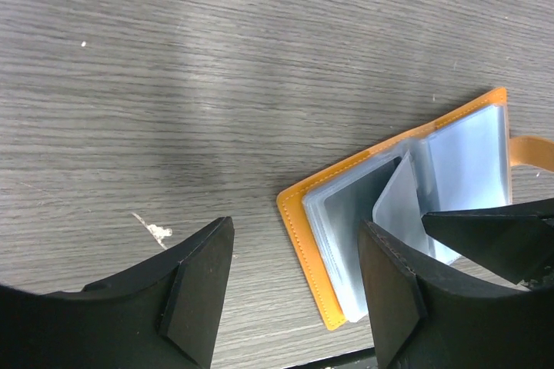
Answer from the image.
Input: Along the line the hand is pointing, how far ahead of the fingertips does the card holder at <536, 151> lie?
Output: 7.4 centimetres
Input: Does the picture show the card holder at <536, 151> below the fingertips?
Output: no
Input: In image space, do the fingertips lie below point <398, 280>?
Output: no
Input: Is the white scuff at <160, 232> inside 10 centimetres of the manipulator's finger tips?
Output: yes
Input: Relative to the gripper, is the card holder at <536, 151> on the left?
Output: no
